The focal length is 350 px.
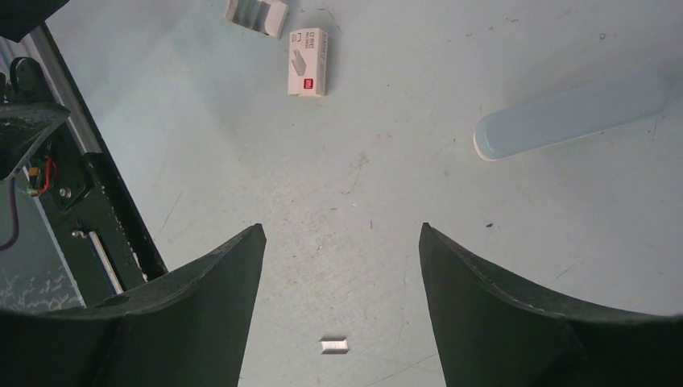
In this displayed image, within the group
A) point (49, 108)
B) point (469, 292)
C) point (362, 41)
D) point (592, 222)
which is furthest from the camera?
point (362, 41)

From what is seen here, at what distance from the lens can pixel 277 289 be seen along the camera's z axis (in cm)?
34.4

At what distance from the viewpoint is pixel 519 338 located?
0.065 m

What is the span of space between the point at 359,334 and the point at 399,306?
1.89 inches

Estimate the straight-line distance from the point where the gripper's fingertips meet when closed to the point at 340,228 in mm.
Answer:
165

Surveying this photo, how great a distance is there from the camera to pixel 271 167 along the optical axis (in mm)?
336

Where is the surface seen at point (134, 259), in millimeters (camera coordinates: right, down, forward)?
(-252, 79, 414)

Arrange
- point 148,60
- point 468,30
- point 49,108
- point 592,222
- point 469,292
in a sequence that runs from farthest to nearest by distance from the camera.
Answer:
1. point 148,60
2. point 468,30
3. point 592,222
4. point 49,108
5. point 469,292

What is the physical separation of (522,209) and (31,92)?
588mm

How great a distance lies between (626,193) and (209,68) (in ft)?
1.226

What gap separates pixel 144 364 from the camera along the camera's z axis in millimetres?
61

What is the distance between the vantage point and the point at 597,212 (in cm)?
24.1

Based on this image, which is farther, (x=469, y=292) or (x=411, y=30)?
(x=411, y=30)

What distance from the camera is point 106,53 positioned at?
1.339 ft

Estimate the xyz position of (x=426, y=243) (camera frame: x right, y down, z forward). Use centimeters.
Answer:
(3.2, 1.9, 13.6)

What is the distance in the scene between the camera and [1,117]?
0.200 metres

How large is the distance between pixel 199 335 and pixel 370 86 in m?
0.251

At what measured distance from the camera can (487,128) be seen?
0.702 feet

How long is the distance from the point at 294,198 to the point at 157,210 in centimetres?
18.1

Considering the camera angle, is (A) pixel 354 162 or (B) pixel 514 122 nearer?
(B) pixel 514 122

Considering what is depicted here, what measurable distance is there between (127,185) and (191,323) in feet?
1.327

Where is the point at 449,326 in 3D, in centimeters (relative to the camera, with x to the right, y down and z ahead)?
(3.3, 4.2, 10.8)

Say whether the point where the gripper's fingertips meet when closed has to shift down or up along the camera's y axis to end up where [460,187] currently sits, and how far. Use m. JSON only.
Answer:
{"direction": "up", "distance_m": 0.022}

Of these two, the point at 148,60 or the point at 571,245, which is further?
the point at 148,60

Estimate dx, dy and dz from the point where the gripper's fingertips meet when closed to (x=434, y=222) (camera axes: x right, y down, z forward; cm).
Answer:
(7.5, 0.6, 13.3)

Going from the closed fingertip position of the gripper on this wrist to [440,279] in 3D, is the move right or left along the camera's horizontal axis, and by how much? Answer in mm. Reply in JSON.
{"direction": "right", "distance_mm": 34}

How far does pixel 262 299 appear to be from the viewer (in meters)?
0.351
